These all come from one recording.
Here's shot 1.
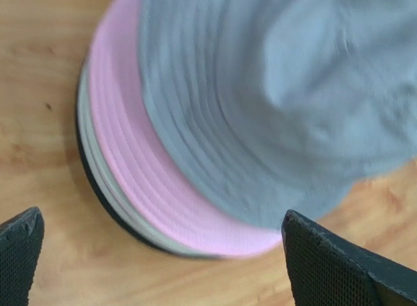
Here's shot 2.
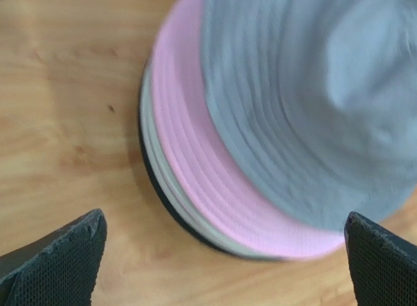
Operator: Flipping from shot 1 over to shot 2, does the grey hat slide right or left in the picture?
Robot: right
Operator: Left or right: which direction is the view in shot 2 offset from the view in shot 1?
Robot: left
